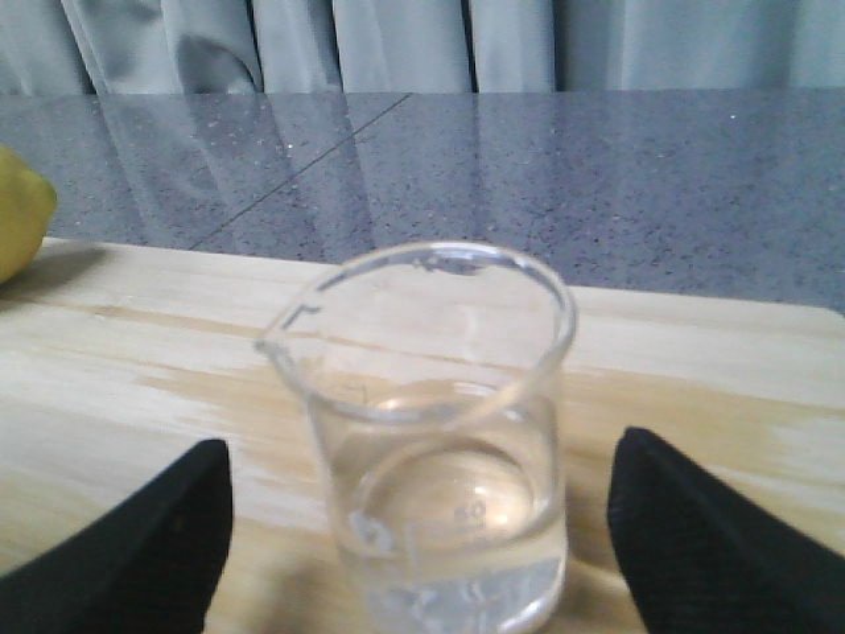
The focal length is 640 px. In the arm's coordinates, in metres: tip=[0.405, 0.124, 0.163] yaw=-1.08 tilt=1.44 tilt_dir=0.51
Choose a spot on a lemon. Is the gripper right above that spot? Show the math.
Lemon: at (28, 194)
Spot straight below the gripper: (441, 542)
Gap right in the image ≈ -0.149 m
Gap up in the image ≈ 0.153 m
Image right, in the arm's axes = (cos(yaw), sin(yaw)) = (cos(-1.08), sin(-1.08)) = (0.471, -0.882)
Image up, in the arm's axes = (-sin(yaw), cos(yaw)) = (0.882, 0.471)
Move = gap right * image right + gap up * image up = -0.149 * (0.471, -0.882) + 0.153 * (0.882, 0.471) = (0.065, 0.203) m
Target = tip + move = (0.405, 0.124) + (0.065, 0.203) = (0.470, 0.327) m
Length of the move = sqrt(0.065^2 + 0.203^2) = 0.213 m
Lined up (within 0.02 m)? 0.213 >= 0.02, so no
